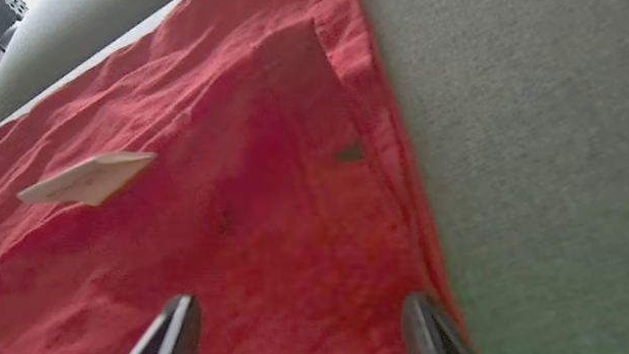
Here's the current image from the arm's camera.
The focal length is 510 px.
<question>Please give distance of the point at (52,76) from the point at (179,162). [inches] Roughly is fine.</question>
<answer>approximately 20 inches</answer>
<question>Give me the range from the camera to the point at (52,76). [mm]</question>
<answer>approximately 577 millimetres</answer>
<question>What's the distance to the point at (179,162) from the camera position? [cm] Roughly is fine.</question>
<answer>approximately 15 centimetres</answer>
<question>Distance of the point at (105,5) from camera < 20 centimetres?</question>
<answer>no</answer>
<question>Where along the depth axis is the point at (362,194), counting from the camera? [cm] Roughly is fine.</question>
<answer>approximately 13 centimetres</answer>
